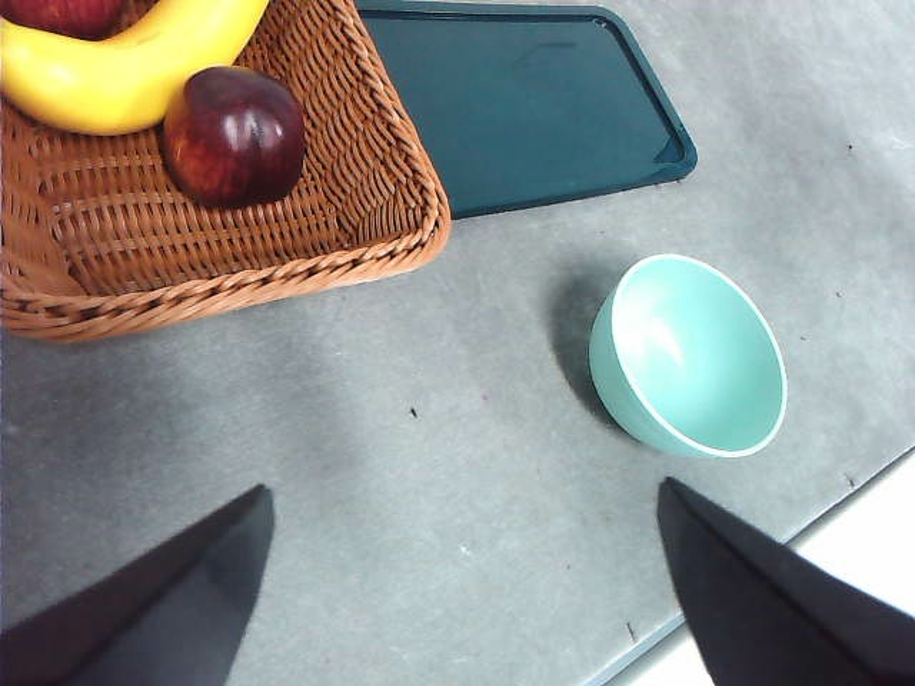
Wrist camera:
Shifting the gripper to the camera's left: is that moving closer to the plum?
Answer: yes
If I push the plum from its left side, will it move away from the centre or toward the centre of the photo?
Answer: toward the centre
